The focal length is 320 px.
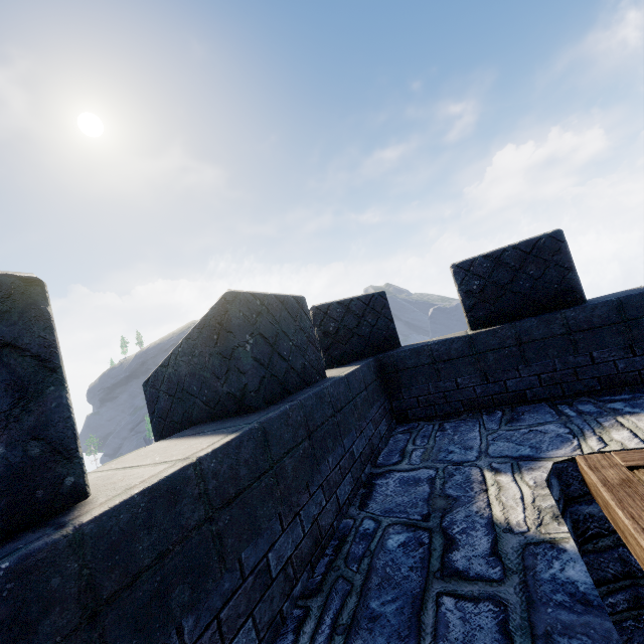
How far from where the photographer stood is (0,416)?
1.16 metres

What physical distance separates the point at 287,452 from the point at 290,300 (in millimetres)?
1657

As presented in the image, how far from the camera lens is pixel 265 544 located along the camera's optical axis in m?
1.75

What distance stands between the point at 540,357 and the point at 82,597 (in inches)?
177

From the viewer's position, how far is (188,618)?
4.21 feet

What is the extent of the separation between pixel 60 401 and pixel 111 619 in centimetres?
80

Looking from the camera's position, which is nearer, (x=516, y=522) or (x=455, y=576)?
(x=455, y=576)

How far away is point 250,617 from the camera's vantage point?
1.54 metres

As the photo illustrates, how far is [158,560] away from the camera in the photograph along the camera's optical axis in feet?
4.06

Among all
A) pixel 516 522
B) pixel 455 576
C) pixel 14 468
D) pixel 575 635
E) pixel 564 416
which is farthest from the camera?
pixel 564 416

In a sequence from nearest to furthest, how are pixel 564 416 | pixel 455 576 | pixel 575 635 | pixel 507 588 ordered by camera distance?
pixel 575 635 → pixel 507 588 → pixel 455 576 → pixel 564 416

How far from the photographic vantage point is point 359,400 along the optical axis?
3588mm

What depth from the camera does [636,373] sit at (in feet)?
11.7

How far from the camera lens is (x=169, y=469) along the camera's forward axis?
4.71 ft

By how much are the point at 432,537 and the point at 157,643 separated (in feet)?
5.28

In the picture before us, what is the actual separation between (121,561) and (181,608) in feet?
1.15

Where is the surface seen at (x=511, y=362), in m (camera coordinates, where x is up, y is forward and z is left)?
(-0.51, 4.03, -2.37)

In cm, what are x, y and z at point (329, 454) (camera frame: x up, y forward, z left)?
(-109, 265, -6)

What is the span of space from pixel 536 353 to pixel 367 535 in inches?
119

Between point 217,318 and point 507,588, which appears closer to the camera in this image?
point 507,588

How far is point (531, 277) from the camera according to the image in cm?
414

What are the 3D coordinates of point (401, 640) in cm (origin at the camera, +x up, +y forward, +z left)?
(-144, 145, -36)

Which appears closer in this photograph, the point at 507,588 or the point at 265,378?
the point at 507,588
